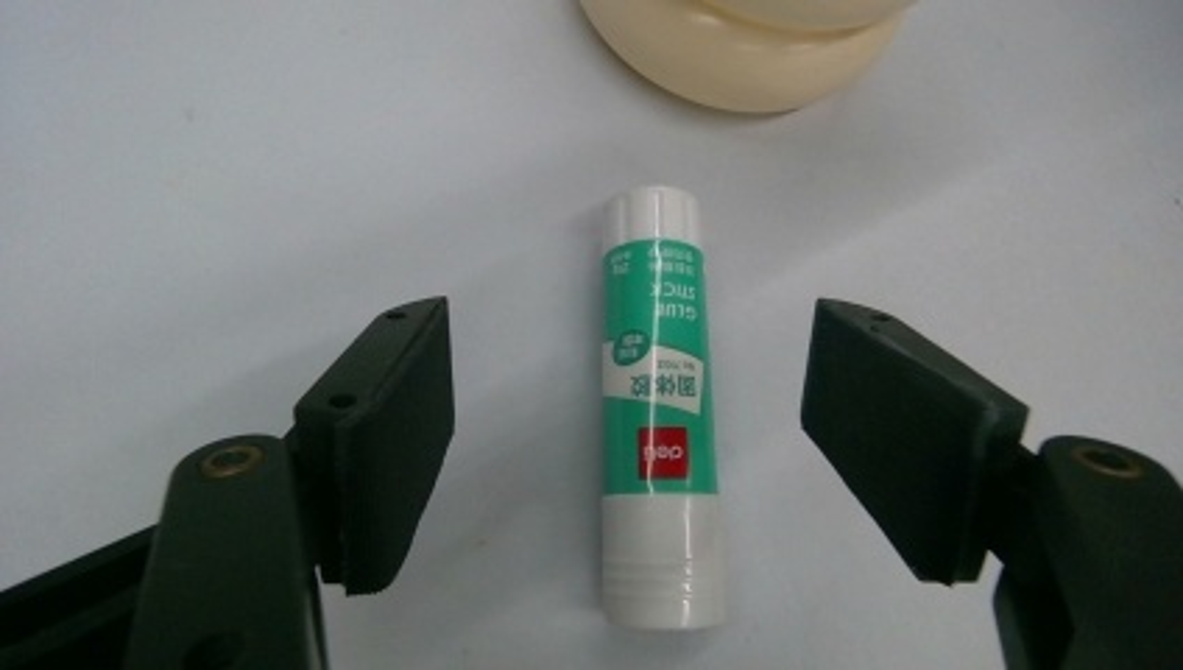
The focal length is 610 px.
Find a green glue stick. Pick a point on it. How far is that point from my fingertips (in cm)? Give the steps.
Where the fingertips would meet: at (645, 346), depth ≈ 11.2 cm
Green glue stick: at (659, 506), depth ≈ 12.7 cm
Forward = object depth − fingertip depth = 12.7 − 11.2 = 1.5 cm
Right of the fingertips ≈ 0.4 cm
Down from the fingertips ≈ 3.4 cm
Straight-line distance = √(forward² + right² + down²) = √(1.5² + 0.4² + 3.4²) = 3.7 cm
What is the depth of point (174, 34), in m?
0.159
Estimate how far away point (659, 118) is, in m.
0.180
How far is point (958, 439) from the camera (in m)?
0.074
